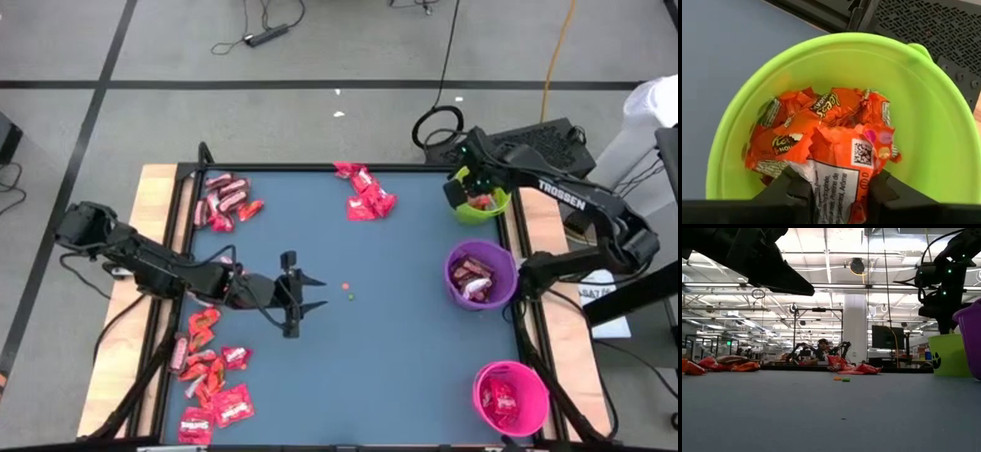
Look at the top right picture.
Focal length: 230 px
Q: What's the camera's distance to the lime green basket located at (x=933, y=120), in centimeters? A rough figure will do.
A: Around 15 cm
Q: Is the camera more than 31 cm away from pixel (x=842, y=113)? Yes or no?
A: No
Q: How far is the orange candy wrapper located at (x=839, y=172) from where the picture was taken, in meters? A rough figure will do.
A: Around 0.07 m
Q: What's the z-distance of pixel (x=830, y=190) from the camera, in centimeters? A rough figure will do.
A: Around 7 cm
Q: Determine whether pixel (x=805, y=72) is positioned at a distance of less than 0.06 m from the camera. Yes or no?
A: No
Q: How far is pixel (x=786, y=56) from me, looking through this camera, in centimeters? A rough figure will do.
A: Around 10 cm
